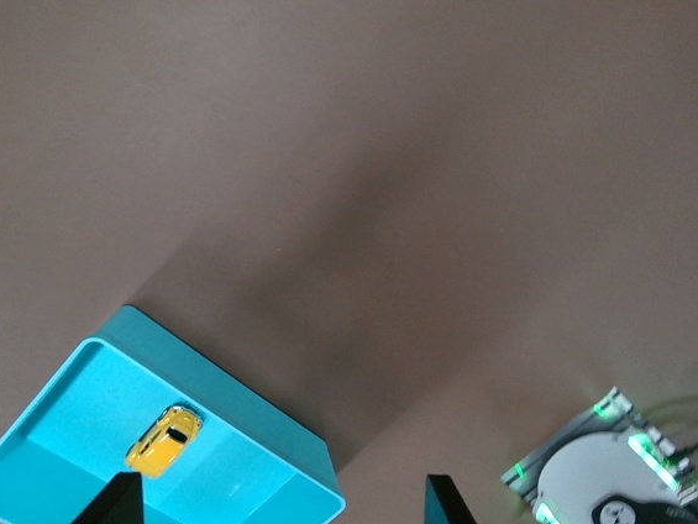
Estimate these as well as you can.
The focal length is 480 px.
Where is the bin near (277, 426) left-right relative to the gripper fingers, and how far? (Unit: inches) left 1.3 in
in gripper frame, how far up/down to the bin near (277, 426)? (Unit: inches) down 4.3 in
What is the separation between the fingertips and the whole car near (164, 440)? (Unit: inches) approximately 16.2 in
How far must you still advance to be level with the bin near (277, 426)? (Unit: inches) approximately 14.2 in
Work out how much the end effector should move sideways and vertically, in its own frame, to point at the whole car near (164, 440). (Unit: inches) left 6.3 in, down 4.9 in
